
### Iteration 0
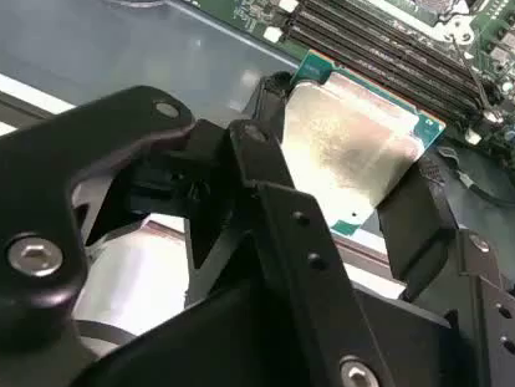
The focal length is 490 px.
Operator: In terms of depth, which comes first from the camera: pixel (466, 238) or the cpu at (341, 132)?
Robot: pixel (466, 238)
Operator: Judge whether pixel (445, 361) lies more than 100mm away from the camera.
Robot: no
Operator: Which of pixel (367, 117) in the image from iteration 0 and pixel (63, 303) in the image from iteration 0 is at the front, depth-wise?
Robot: pixel (63, 303) in the image from iteration 0
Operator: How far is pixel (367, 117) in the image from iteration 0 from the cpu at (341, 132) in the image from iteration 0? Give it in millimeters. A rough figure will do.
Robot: 9mm

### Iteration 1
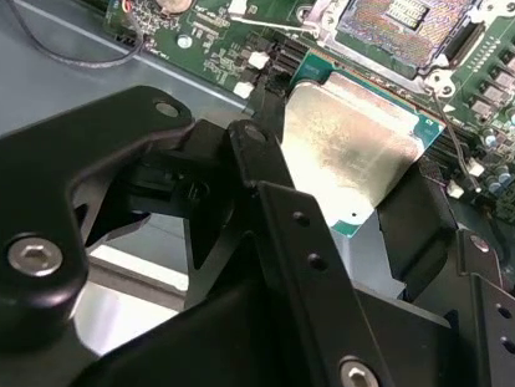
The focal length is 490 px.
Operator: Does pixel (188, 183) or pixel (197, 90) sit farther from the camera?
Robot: pixel (197, 90)

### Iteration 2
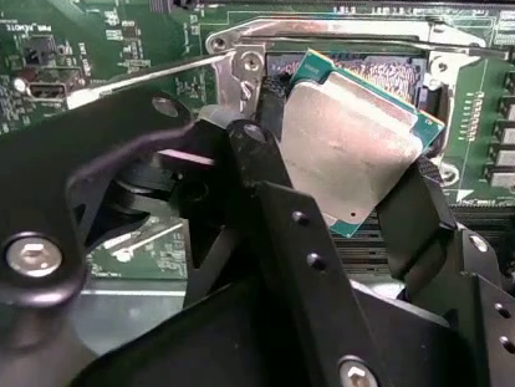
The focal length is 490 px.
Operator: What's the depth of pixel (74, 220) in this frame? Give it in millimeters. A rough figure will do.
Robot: 75mm
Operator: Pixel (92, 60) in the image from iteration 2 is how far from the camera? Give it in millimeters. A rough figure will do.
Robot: 189mm
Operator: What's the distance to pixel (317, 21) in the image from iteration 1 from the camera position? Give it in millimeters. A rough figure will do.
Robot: 257mm

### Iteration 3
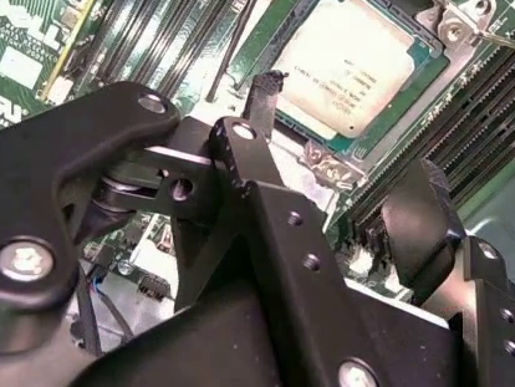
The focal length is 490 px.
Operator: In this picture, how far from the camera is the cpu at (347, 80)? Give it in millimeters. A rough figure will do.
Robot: 171mm
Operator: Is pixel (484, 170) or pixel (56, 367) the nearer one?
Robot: pixel (56, 367)
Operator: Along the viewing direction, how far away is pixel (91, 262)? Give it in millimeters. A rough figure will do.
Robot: 236mm

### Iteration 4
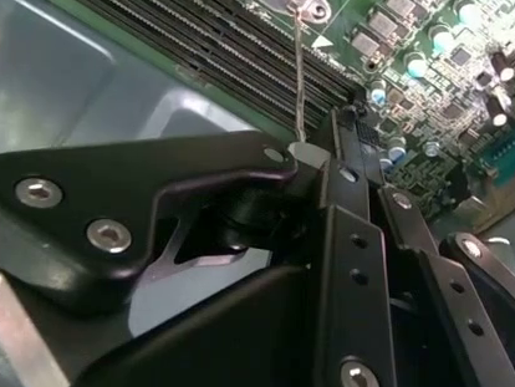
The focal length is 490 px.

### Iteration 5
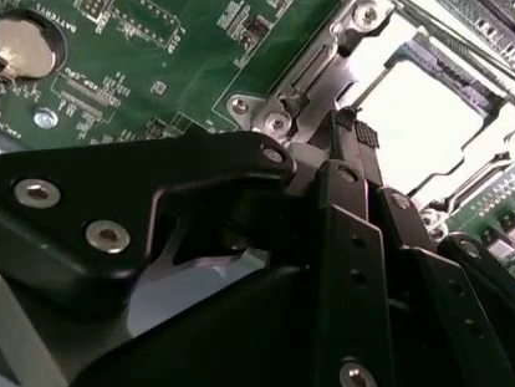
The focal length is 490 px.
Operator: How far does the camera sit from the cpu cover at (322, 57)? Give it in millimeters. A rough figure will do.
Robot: 148mm
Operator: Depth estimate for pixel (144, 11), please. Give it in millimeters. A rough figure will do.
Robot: 152mm
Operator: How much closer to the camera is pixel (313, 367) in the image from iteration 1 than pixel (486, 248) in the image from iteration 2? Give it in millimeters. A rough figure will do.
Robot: 57mm
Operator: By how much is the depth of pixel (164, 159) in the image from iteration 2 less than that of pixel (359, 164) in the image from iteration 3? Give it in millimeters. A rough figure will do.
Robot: 92mm
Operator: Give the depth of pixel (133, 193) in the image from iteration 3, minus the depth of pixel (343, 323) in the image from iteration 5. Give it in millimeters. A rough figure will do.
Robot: 32mm
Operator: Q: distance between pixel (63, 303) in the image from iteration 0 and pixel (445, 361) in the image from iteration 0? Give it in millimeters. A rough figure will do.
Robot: 62mm
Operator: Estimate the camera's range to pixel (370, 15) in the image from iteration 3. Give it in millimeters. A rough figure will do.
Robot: 160mm
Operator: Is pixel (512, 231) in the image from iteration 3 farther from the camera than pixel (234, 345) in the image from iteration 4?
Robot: yes
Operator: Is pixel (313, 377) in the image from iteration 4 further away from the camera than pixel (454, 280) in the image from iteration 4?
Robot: no
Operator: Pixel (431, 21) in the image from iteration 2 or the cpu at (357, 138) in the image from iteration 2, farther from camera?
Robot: pixel (431, 21) in the image from iteration 2
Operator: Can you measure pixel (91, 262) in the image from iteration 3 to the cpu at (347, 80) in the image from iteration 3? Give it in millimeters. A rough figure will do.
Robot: 145mm
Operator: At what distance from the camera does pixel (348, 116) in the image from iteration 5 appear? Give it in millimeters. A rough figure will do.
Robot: 152mm
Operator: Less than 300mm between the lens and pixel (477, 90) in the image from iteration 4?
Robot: yes
